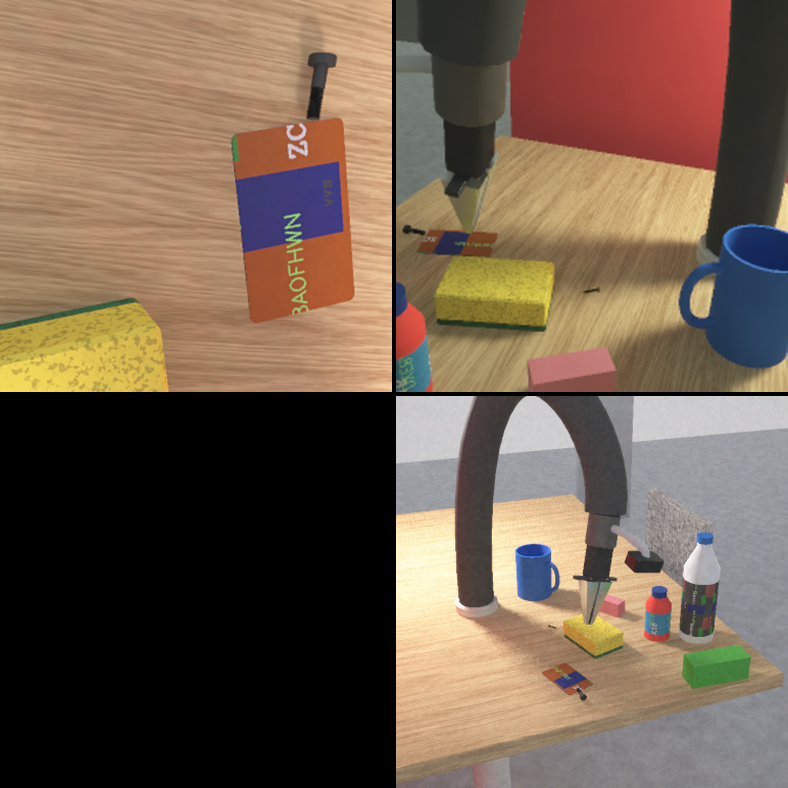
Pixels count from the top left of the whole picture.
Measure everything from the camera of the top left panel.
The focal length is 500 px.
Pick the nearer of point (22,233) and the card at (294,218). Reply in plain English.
Looks like point (22,233).
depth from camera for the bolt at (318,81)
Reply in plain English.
The depth is 22.0 cm.
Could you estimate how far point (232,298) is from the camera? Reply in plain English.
Its depth is about 22.6 cm.
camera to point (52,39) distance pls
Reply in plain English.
18.7 cm from the camera.
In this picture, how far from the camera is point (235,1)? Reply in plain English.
The depth is 21.2 cm.
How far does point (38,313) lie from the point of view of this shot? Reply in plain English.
I'd estimate 19.5 cm.
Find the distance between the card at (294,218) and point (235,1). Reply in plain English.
Roughly 9.6 cm in a straight line.
